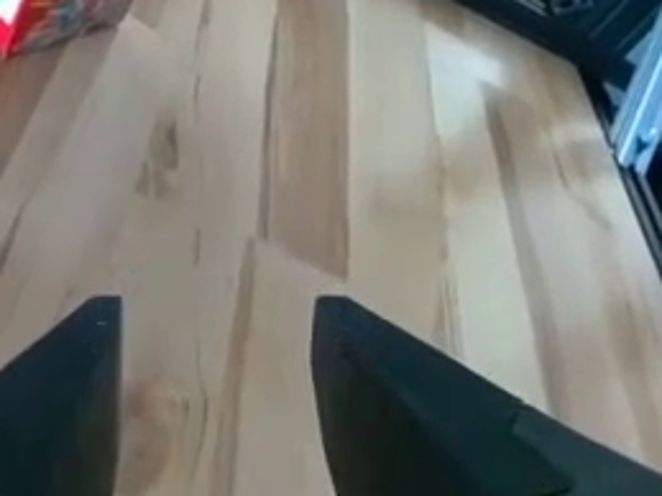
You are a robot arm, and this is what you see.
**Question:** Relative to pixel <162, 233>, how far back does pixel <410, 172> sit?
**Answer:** Approx. 11.4 cm

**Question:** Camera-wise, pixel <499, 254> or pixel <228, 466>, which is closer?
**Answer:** Pixel <228, 466>

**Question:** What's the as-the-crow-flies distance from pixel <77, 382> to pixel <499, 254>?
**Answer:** Approx. 32.6 cm

